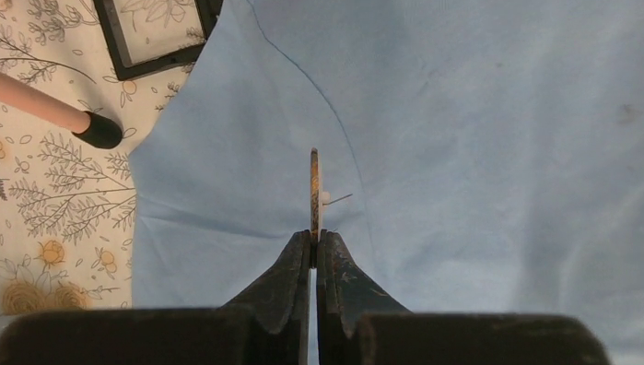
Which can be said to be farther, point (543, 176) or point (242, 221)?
point (242, 221)

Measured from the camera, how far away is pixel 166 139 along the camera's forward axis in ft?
0.829

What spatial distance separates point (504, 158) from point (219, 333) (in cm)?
22.0

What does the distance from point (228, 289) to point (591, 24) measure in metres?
0.250

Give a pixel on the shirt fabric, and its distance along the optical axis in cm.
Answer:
[504, 132], 21.8 cm

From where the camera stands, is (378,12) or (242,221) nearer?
(378,12)

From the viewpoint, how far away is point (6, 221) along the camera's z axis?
0.289m

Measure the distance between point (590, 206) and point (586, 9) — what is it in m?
0.104

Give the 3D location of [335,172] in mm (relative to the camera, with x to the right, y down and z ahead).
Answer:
(8, -6, 237)

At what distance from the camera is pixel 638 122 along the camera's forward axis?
0.674 ft

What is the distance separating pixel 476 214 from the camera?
8.97 inches

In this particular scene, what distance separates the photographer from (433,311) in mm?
238

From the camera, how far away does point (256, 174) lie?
24.7cm

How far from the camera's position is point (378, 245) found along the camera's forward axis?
0.784 feet

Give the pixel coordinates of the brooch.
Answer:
(315, 192)

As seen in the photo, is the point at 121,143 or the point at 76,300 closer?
the point at 121,143

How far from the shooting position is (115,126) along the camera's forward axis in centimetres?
25.3

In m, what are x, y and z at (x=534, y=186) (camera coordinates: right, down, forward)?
(0.120, 0.002, 0.220)
